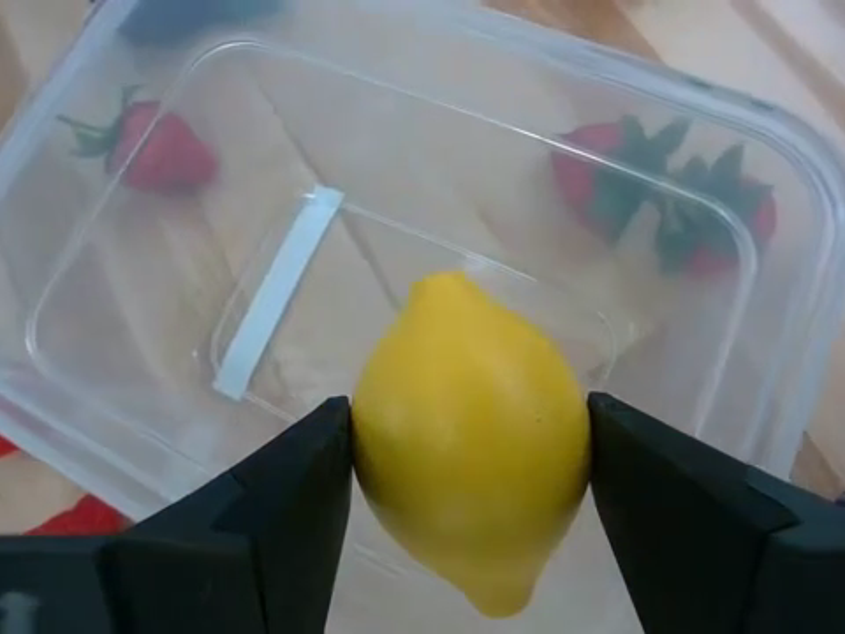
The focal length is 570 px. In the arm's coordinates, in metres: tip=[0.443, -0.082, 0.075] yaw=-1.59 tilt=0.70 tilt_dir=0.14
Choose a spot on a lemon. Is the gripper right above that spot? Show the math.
Lemon: at (472, 439)
Going straight down, the gripper lands at: (466, 422)
Gap right in the image ≈ 0.002 m
Gap up in the image ≈ -0.006 m
Image right, in the arm's axes = (cos(yaw), sin(yaw)) = (cos(-1.59), sin(-1.59)) = (-0.019, -1.000)
Image up, in the arm's axes = (-sin(yaw), cos(yaw)) = (1.000, -0.019)
Move = gap right * image right + gap up * image up = 0.002 * (-0.019, -1.000) + (-0.006) * (1.000, -0.019) = (-0.006, -0.002) m
Target = tip + move = (0.443, -0.082) + (-0.006, -0.002) = (0.437, -0.084) m
Distance to move = sqrt((-0.006)^2 + (-0.002)^2) = 0.006 m
Lined up (within 0.02 m)? 0.006 < 0.02, so yes
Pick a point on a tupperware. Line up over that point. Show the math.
Tupperware: at (372, 247)
Going straight down, the gripper lands at: (466, 422)
Gap right in the image ≈ -0.035 m
Gap up in the image ≈ 0.075 m
Image right, in the arm's axes = (cos(yaw), sin(yaw)) = (cos(-1.59), sin(-1.59)) = (-0.019, -1.000)
Image up, in the arm's axes = (-sin(yaw), cos(yaw)) = (1.000, -0.019)
Move = gap right * image right + gap up * image up = -0.035 * (-0.019, -1.000) + 0.075 * (1.000, -0.019) = (0.076, 0.034) m
Target = tip + move = (0.443, -0.082) + (0.076, 0.034) = (0.519, -0.048) m
Distance to move = sqrt(0.076^2 + 0.034^2) = 0.083 m
Lined up before the move (within 0.02 m)? 0.083 >= 0.02, so no
